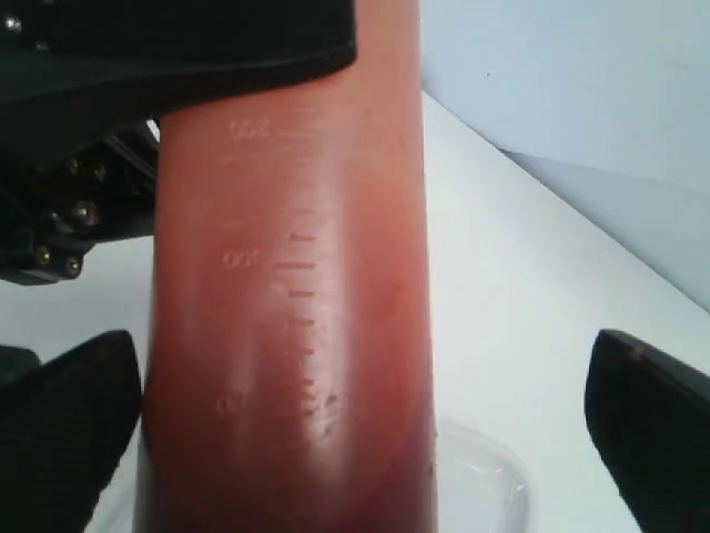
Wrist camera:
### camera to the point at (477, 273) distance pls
0.434 m

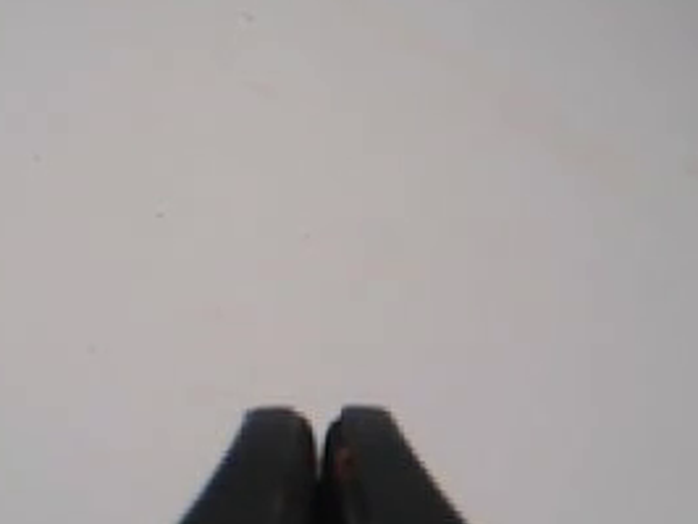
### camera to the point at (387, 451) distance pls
0.107 m

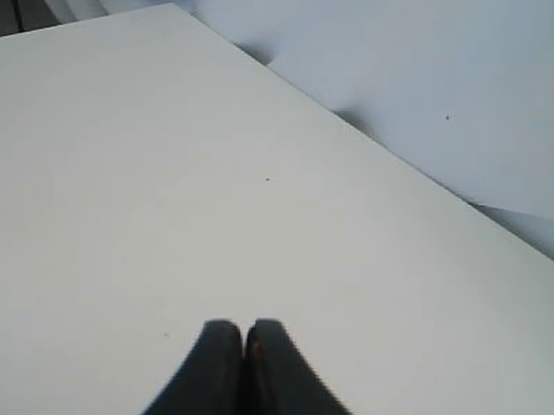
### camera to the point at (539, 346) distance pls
0.458 m

